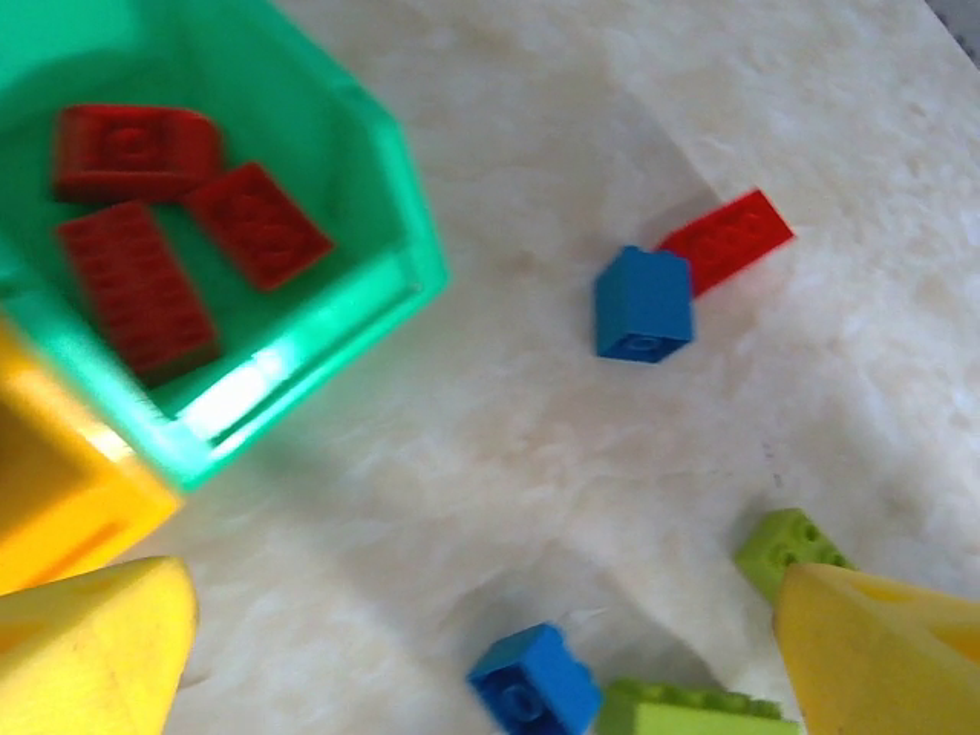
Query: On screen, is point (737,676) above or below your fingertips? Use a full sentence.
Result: In the shot, point (737,676) is below the fingertips.
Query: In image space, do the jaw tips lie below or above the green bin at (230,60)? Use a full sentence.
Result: In the photo, the jaw tips are below the green bin at (230,60).
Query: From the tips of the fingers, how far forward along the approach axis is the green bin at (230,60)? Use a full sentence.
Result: Projected onto the approach axis, the distance from the fingertips to the green bin at (230,60) comes to 0.177 meters.
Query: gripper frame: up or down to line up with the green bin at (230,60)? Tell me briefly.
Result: It's up in the gripper's frame.
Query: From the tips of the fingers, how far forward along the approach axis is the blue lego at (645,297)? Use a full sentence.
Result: Projected onto the approach axis, the distance from the fingertips to the blue lego at (645,297) comes to 0.170 meters.
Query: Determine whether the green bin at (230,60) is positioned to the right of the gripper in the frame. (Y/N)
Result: N
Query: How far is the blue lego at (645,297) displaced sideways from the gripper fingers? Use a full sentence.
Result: The left/right gap between the gripper fingers and the blue lego at (645,297) measures 0.067 meters to the right.
